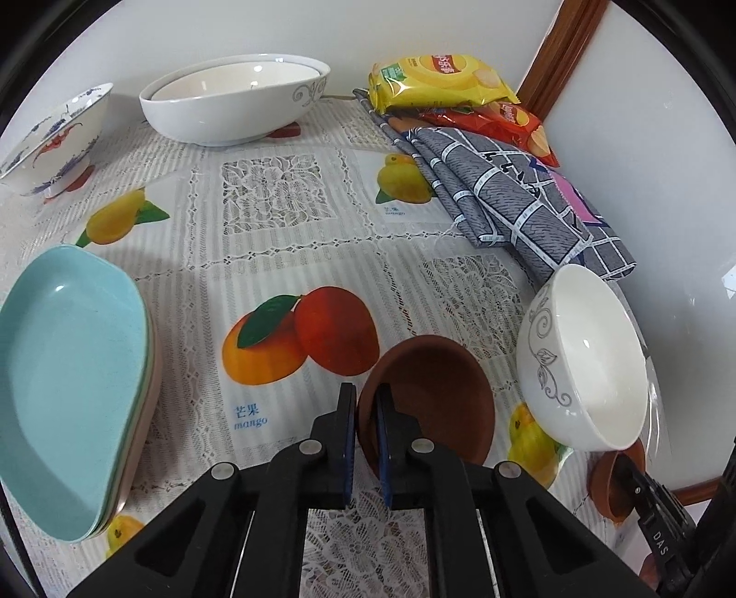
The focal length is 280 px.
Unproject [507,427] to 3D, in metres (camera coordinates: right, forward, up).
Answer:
(0.088, 0.149, -0.066)

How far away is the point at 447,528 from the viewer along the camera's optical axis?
4.7cm

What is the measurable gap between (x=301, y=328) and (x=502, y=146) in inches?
10.95

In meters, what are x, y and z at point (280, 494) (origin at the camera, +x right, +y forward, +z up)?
(-0.020, 0.057, -0.042)

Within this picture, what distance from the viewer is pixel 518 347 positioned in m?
0.153

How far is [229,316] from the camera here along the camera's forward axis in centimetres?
14.1

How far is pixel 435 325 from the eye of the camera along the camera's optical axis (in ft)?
0.551

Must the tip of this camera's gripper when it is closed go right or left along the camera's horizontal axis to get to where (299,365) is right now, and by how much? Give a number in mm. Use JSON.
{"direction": "left", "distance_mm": 32}

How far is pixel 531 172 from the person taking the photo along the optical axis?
23.9 centimetres

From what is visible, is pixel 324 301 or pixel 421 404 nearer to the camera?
pixel 421 404

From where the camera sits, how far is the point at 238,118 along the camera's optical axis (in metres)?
0.167

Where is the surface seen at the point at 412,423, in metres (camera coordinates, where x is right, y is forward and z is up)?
(0.017, 0.092, -0.035)

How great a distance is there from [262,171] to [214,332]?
138 millimetres

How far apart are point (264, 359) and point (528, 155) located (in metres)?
0.334

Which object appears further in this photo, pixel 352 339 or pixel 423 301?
pixel 423 301

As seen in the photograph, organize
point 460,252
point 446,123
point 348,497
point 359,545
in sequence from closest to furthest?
point 348,497 < point 359,545 < point 460,252 < point 446,123

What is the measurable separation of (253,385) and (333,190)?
154mm

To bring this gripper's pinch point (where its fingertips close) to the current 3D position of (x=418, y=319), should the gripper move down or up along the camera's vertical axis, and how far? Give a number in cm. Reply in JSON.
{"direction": "up", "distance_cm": 3.5}

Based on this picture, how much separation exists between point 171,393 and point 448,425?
0.141 metres

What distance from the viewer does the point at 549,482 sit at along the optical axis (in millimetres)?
136

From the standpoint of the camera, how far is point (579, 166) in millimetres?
360

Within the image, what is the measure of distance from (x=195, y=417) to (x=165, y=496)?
0.151 ft

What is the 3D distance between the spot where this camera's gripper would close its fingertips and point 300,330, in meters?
0.047

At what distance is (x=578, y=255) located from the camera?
0.227m

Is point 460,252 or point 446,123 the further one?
point 446,123

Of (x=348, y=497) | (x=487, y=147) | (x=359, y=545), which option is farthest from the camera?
(x=487, y=147)

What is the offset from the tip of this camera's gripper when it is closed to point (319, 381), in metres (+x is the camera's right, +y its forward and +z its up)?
(-0.022, 0.007, 0.004)
